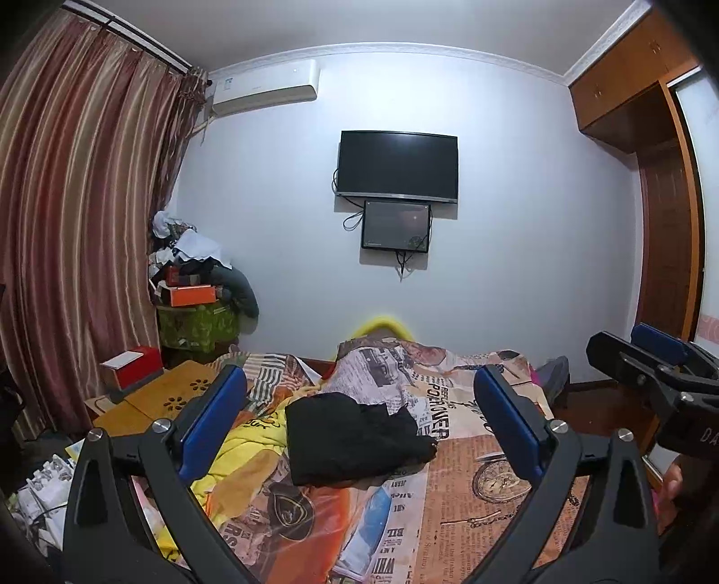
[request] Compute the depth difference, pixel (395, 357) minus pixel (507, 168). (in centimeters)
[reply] around -56 centimetres
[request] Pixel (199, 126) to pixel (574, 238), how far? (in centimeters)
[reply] around 293 centimetres
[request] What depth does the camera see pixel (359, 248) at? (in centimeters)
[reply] around 167 centimetres
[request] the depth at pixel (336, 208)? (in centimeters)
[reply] around 165 centimetres
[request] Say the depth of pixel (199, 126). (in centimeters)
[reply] around 165 centimetres
